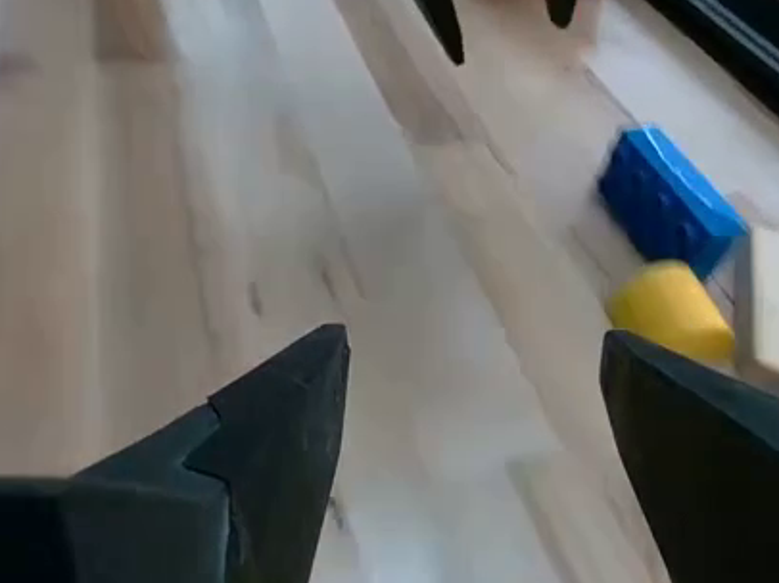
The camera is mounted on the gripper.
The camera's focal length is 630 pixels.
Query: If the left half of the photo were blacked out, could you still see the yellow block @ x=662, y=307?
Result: Yes.
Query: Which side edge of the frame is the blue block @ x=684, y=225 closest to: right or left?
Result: Right.
